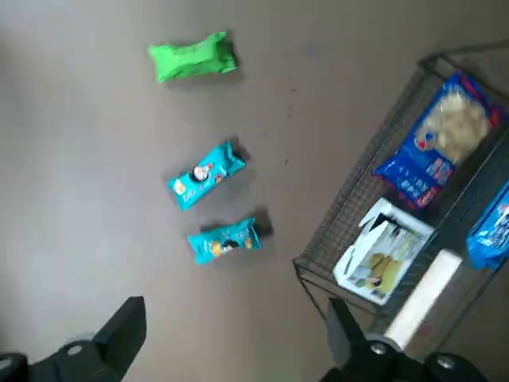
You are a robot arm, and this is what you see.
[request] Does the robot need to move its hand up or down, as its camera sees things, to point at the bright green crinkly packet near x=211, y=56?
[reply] up
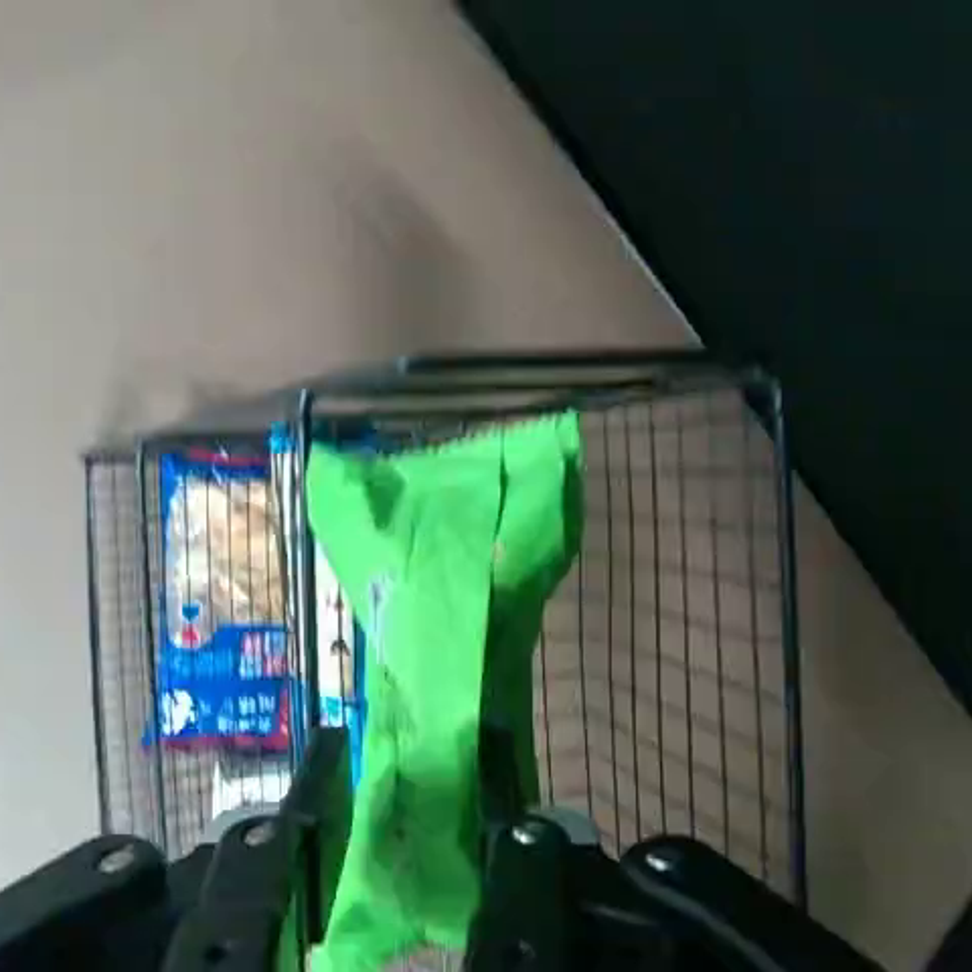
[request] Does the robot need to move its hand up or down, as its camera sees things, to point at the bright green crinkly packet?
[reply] up
